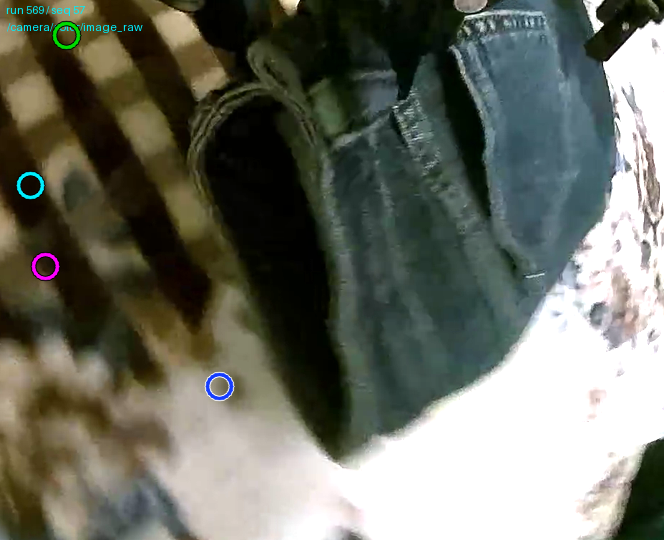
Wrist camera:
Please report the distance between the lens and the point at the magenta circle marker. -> Roughly 10.5 cm from the viewpoint.
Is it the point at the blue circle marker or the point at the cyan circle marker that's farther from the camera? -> Looks like the point at the blue circle marker.
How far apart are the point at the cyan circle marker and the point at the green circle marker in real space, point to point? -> Best guess: 4.9 cm.
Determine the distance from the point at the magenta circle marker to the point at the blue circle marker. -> Around 6.8 cm, point to point.
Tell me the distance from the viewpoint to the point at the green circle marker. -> Its depth is about 10.3 cm.
